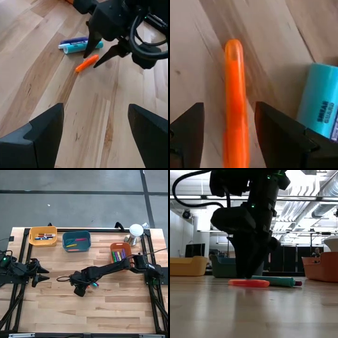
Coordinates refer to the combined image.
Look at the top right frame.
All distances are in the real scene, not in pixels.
The direct distance between pixel (335, 33) and pixel (293, 66) works out to 0.030 m.
From where the picture was taken, the teal marker near (323, 103) is about 0.117 m away.
The camera sees pixel (335, 33) at a depth of 0.129 m.
